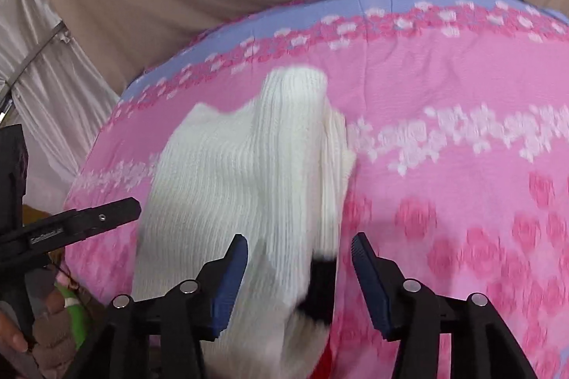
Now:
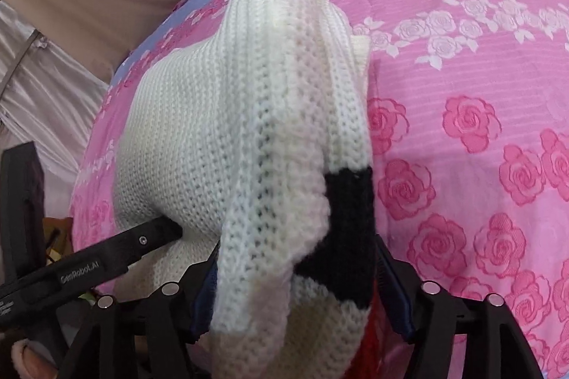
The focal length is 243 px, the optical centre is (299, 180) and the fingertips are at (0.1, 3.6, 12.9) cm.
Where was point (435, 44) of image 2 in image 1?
[405, 153]
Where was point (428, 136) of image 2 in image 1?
[382, 228]
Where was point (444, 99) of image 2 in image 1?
[400, 201]
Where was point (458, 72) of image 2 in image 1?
[417, 180]
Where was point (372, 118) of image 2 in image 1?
[347, 210]
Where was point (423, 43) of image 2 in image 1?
[397, 151]
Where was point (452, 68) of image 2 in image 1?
[413, 176]
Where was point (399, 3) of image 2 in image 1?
[388, 108]
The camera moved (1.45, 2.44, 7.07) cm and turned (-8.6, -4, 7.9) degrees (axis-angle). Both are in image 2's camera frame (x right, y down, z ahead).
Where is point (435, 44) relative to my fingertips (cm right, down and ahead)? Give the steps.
Match in image 1: (405, 153)
Lens distortion: too large to triangulate
Depth ≈ 13.1 cm
Right of the camera ≈ 9.6 cm
Down from the camera ≈ -9.6 cm
Offset = (right, down, depth) - fingertips = (9.6, -9.6, 13.1) - (0.1, 3.6, 12.9) = (9.5, -13.2, 0.2) cm
Would the fingertips close on that exact spot? no
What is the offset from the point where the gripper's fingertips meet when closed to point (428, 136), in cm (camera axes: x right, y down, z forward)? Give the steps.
Match in image 1: (382, 228)
Lens distortion: too large to triangulate
Depth ≈ 12.0 cm
Right of the camera ≈ 7.2 cm
Down from the camera ≈ -2.5 cm
Offset = (right, down, depth) - fingertips = (7.2, -2.5, 12.0) - (0.1, 3.6, 12.9) = (7.1, -6.1, -0.9) cm
Would the fingertips close on that exact spot? no
